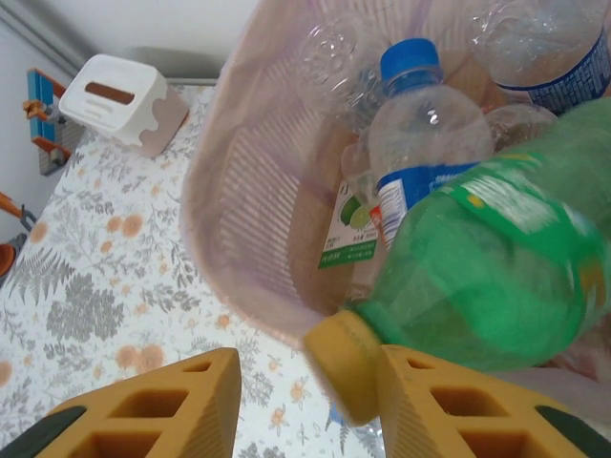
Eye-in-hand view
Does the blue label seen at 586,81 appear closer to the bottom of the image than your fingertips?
No.
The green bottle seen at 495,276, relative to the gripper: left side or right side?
Right for the green bottle seen at 495,276.
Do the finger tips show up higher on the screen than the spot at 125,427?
Yes.
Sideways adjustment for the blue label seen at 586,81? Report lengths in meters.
Just about 0.155 m to the right.
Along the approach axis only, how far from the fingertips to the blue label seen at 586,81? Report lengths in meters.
Something like 0.153 m.
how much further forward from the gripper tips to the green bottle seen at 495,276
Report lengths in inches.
The green bottle seen at 495,276 is 0.4 in ahead.
